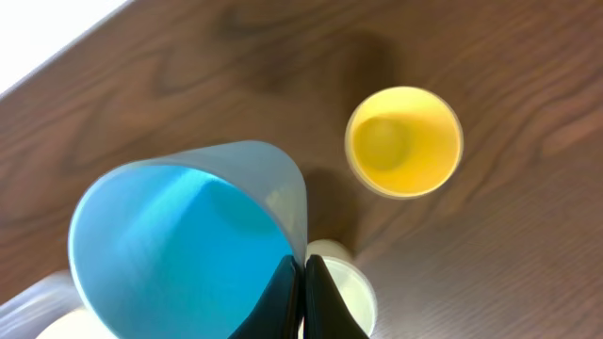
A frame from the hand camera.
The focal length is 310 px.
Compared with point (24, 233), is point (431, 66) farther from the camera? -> nope
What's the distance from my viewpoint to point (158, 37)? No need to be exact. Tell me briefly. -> About 31 cm from the camera.
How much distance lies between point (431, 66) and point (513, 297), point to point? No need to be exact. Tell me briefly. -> About 23 cm apart.
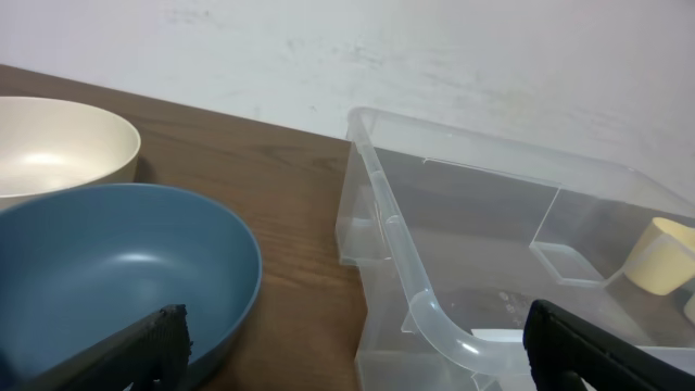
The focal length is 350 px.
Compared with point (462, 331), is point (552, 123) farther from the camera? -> yep
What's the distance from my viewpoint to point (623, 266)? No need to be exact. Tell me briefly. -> About 41 cm from the camera.
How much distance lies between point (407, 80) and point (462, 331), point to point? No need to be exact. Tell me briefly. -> About 47 cm apart.
